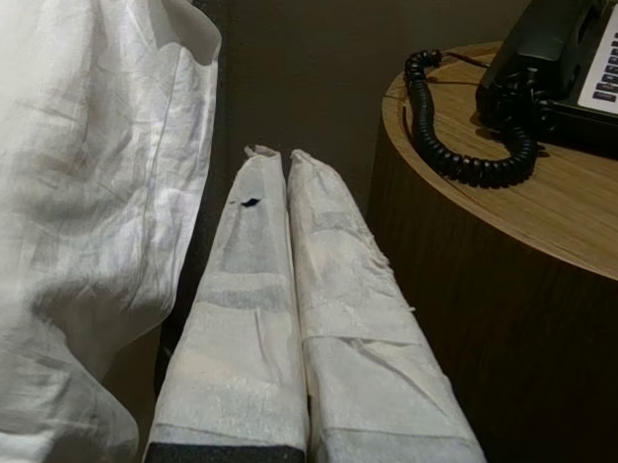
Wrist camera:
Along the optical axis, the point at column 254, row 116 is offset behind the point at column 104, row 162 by 0.43 m.
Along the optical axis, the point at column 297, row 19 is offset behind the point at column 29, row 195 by 0.44 m.
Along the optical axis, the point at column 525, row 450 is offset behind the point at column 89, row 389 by 0.15 m.
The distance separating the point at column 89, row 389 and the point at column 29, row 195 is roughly 0.10 m.
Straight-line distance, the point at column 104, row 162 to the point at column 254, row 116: 0.45 m.
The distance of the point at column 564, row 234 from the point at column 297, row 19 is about 0.45 m.
